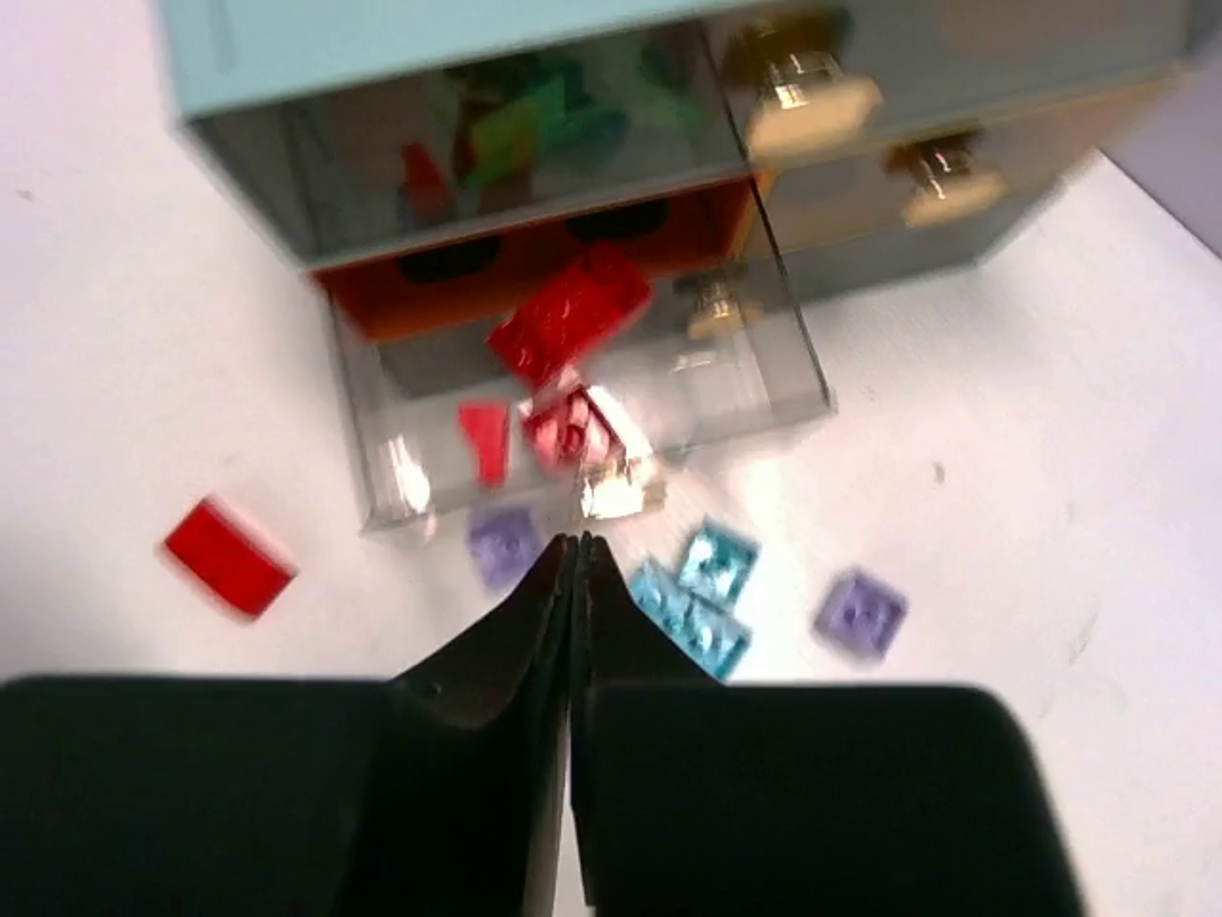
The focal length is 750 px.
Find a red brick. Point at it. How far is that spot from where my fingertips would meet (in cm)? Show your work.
Where the fingertips would meet: at (579, 553), depth: about 14.9 cm
Red brick: at (226, 554), depth: about 36.2 cm
Forward = object depth - fingertip depth = 36.2 - 14.9 = 21.3 cm
Right of the fingertips: about -18.2 cm
Down from the fingertips: about 2.5 cm
Distance = sqrt(forward^2 + right^2 + down^2) = sqrt(21.3^2 + (-18.2)^2 + 2.5^2) = 28.1 cm
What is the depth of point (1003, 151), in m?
0.291
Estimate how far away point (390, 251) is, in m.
0.249
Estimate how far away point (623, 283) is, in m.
0.299
